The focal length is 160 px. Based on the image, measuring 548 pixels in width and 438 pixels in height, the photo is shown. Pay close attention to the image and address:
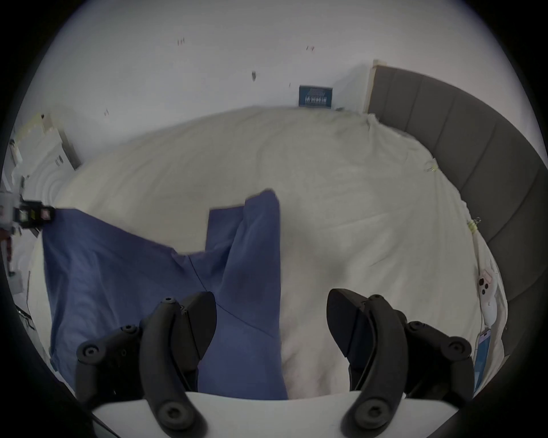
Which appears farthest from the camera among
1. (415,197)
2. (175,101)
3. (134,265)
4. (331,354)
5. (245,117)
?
(175,101)

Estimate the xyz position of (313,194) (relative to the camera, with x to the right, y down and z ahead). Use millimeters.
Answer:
(65, -41, 261)

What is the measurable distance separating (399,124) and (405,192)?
419 millimetres

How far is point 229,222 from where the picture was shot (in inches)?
9.05

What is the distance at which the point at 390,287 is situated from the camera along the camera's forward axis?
0.527ft

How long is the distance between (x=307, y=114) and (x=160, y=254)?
664 millimetres

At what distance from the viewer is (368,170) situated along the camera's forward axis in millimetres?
295

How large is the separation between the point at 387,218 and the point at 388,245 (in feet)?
0.17

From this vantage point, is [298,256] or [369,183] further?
[369,183]

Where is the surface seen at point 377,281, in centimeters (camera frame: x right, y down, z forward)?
(13.0, 7.7, 16.8)

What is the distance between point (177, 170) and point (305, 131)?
365 millimetres

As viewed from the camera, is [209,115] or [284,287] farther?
[209,115]

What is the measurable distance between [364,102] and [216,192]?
0.94 m

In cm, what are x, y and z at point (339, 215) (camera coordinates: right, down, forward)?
(9.8, -0.6, 23.2)

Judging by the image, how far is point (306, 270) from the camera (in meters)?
0.19

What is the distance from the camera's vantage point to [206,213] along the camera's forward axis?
0.808 ft

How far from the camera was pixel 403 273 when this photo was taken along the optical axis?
16.7 centimetres

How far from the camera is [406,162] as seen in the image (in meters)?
0.32

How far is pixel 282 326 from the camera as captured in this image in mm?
150

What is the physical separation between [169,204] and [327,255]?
281mm

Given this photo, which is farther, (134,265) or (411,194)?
(411,194)

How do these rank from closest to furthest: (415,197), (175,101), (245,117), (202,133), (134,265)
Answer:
(134,265) < (415,197) < (202,133) < (245,117) < (175,101)

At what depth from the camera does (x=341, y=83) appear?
1.979 feet
